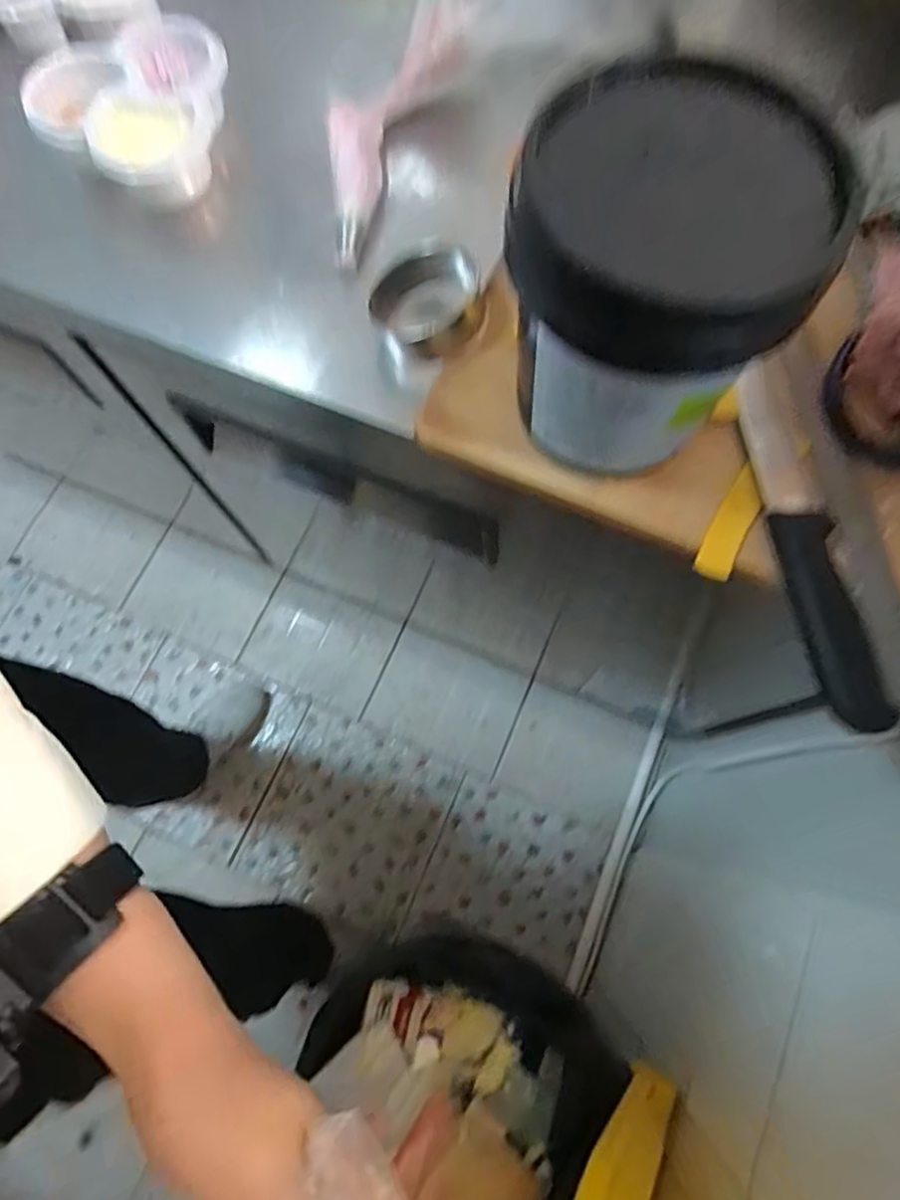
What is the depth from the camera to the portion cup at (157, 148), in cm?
47.5
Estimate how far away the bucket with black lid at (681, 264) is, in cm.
31.8
